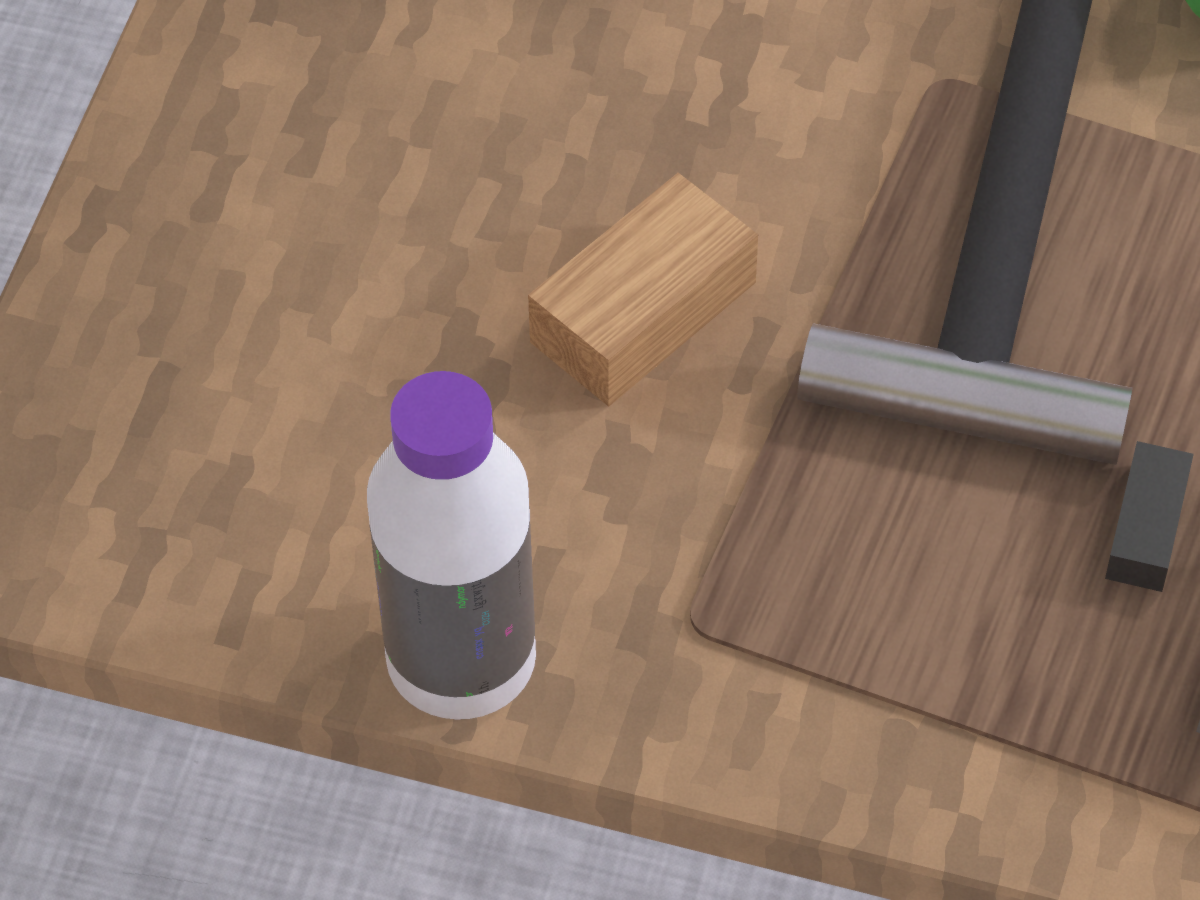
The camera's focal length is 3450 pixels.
**Question:** Need depth of the bottle located at (x=452, y=552) from the camera. Answer in inches. Round it.
**Answer:** Approximately 41 inches.

**Question:** Looking at this photo, what's the depth of the hammer located at (x=989, y=286)? Answer in inches. Round it.
**Answer:** That's 46 inches.

**Question:** Distance of the bottle located at (x=452, y=552) relative to the block located at (x=643, y=288)? Answer in inches. Round it.
**Answer:** Roughly 7 inches.

**Question:** how far is it the point at (x=645, y=220) to the hammer located at (x=989, y=286)
Answer in inches. Round it.
**Answer:** It comes to 5 inches.

**Question:** Which of the two, the point at (x=462, y=377) or the block located at (x=643, y=288), is further from the camera?
**Answer:** The block located at (x=643, y=288) is further away.

**Question:** How far into the scene is the point at (x=545, y=323), counting from the camera? Answer in inches. Round it.
**Answer:** It's 47 inches away.

**Question:** What's the depth to the point at (x=885, y=211)? Answer in inches. Round it.
**Answer:** 48 inches, roughly.

